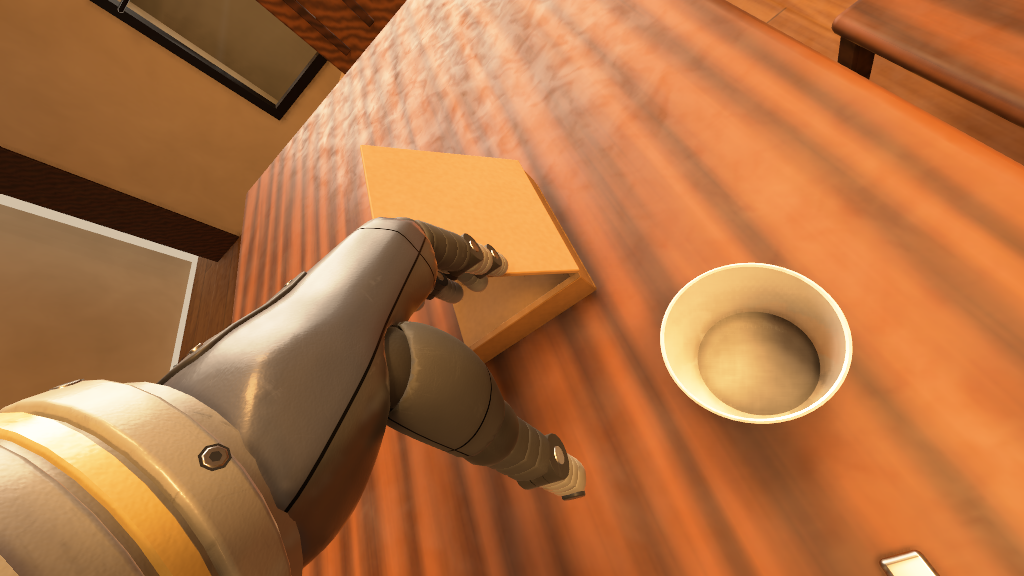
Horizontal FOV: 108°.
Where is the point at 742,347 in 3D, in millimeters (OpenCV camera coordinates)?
(143, 37, 233)

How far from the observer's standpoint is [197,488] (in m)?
0.05

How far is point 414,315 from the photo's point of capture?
0.43 meters

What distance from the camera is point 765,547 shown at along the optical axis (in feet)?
0.67

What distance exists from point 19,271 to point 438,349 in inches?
181.54

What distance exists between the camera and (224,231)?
3.23m

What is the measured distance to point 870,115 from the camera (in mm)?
242

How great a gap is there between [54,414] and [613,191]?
337 mm

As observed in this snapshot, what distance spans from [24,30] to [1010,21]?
3660 millimetres

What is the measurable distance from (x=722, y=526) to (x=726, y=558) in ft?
0.05

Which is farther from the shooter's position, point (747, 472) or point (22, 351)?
point (22, 351)

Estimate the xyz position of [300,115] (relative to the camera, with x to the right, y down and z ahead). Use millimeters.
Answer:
(-1529, -1247, 2721)

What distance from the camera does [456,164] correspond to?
1.046 ft

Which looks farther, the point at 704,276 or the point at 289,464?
the point at 704,276

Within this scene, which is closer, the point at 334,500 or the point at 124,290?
the point at 334,500

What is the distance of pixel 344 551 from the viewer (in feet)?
1.25

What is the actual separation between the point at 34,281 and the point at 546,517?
14.799 feet

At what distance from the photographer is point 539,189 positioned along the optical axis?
0.38 meters

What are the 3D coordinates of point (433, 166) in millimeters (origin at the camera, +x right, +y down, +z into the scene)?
(-64, -99, 307)

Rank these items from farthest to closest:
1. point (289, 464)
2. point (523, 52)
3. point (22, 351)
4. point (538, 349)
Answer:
1. point (22, 351)
2. point (523, 52)
3. point (538, 349)
4. point (289, 464)

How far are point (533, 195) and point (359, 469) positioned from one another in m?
0.28

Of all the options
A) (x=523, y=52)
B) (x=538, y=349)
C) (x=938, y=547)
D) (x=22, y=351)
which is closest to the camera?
(x=938, y=547)

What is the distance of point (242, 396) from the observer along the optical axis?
0.215 feet
